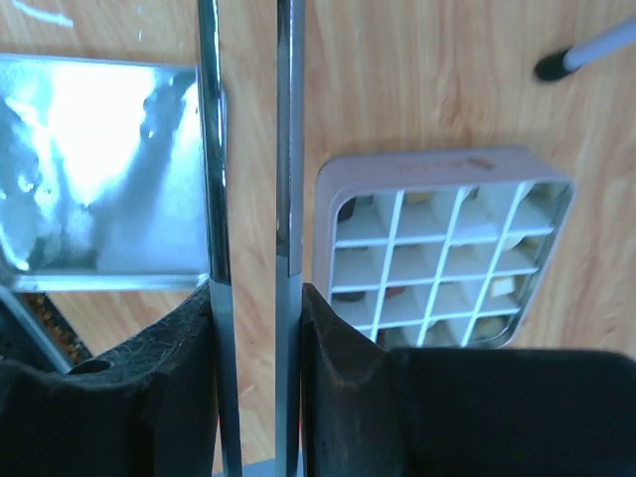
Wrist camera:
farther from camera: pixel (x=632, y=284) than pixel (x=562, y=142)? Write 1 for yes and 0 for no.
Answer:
1
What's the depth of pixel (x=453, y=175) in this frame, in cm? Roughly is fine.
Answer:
Approximately 31 cm
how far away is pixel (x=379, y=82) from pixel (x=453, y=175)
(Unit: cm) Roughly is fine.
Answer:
Approximately 8 cm
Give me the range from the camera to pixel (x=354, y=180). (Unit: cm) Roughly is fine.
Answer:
Approximately 30 cm
